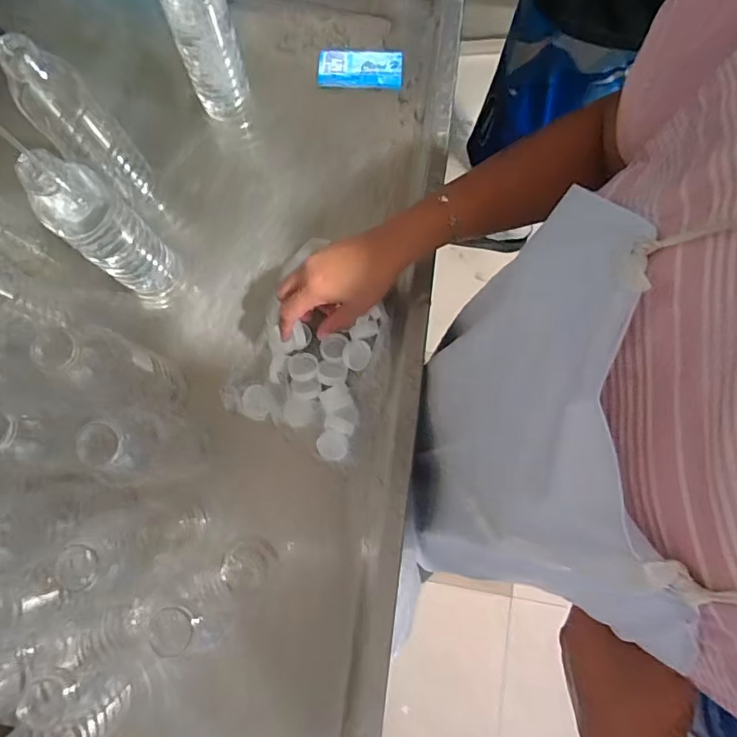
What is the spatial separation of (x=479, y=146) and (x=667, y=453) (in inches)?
33.03

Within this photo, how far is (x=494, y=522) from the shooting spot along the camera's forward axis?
0.322 metres

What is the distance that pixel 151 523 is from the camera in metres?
0.511

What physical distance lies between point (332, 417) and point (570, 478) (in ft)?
0.901

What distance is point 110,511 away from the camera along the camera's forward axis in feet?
1.619

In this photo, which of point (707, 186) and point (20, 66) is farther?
point (20, 66)

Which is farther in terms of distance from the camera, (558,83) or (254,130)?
(558,83)

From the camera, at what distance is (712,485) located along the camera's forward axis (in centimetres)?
21.1

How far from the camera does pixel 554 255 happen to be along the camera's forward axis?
30.6 centimetres

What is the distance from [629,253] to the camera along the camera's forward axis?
253 mm

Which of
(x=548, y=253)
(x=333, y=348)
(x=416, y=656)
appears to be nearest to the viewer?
(x=548, y=253)

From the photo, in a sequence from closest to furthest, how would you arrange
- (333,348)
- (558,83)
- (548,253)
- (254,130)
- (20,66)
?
(548,253), (20,66), (333,348), (254,130), (558,83)

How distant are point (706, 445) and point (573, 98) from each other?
2.193 feet

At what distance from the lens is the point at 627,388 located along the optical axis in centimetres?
24.2

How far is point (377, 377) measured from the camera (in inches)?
21.11

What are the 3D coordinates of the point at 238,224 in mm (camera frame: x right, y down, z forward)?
(-158, -174, 601)

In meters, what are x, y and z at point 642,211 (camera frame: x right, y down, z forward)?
(0.140, -0.081, 0.259)

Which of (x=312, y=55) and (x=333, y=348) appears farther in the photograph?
(x=312, y=55)

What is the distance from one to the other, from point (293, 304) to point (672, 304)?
1.030ft

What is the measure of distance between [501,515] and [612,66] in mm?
659

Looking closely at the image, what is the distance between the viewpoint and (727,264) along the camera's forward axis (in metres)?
0.219

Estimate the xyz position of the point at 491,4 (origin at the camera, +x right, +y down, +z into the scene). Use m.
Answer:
(0.392, -1.167, 1.588)

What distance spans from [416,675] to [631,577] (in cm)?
165.4
